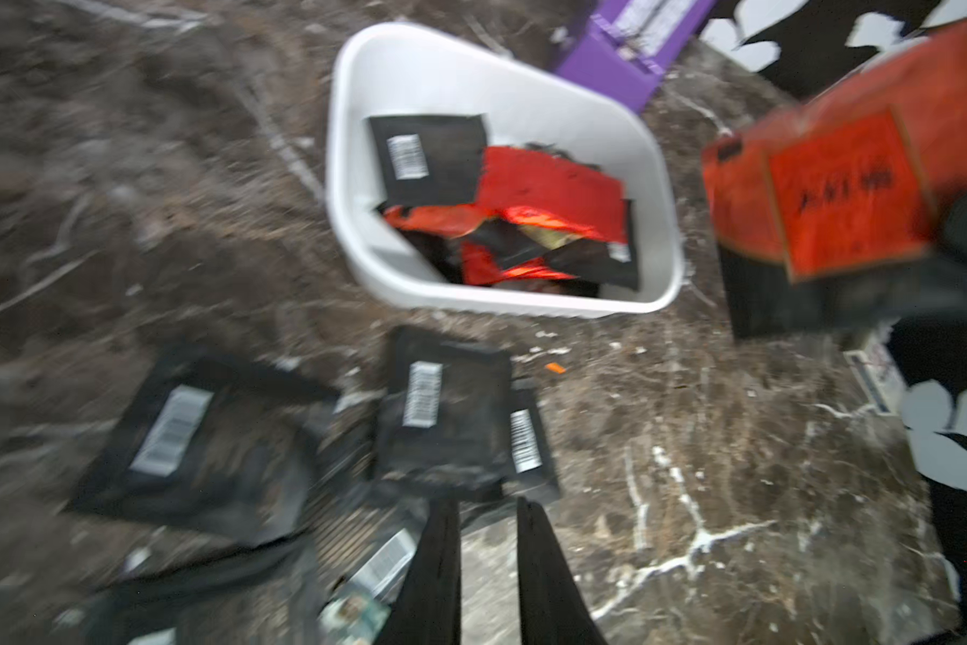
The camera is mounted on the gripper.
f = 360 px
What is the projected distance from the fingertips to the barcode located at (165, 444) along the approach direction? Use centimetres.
6.5

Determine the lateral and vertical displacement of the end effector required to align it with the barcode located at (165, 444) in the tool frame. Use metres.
0.159 left, then 0.042 down

